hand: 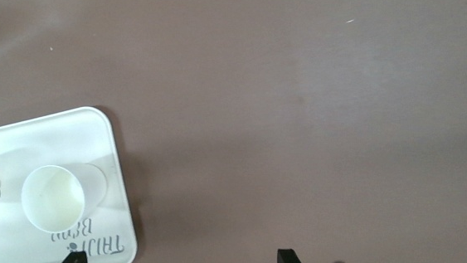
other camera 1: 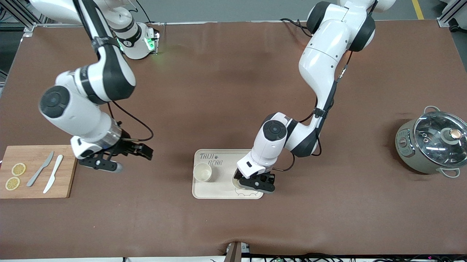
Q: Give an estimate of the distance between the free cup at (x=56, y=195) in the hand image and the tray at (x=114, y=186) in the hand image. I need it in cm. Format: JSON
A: {"estimate_cm": 7.2}
